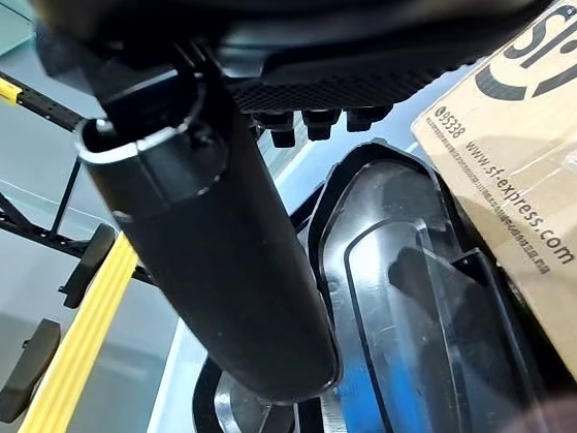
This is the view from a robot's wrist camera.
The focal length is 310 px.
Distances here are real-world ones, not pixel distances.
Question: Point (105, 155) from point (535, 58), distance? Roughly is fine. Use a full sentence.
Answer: distance from point (105, 155) to point (535, 58) is roughly 222mm

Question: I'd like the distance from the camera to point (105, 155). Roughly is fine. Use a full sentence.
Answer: The range from the camera to point (105, 155) is 51mm.

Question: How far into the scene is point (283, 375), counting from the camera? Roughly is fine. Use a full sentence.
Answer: The camera sees point (283, 375) at a depth of 78mm.

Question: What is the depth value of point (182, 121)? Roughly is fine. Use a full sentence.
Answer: Relative to the camera, point (182, 121) sits at a depth of 51mm.

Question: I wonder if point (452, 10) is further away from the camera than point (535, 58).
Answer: No

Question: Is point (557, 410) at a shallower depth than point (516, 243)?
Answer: Yes

